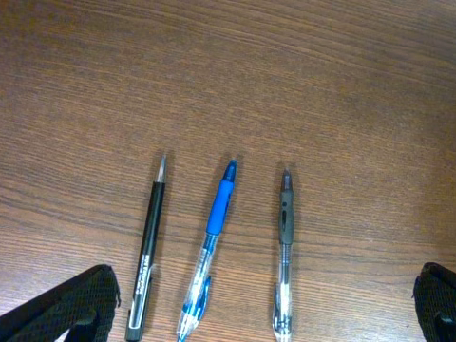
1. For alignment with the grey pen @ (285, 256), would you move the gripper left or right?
right
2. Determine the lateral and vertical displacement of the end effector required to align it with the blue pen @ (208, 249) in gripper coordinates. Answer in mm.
46 millimeters left / 80 millimeters down
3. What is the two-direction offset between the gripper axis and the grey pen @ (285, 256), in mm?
11 millimeters right / 90 millimeters down
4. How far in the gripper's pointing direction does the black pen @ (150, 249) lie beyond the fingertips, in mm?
about 105 millimeters
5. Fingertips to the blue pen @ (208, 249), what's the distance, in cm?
about 14.3 centimeters
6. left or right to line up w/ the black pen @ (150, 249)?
left
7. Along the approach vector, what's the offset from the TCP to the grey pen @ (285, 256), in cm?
about 11.4 centimeters
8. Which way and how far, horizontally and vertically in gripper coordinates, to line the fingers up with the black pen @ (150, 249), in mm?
88 millimeters left / 77 millimeters down
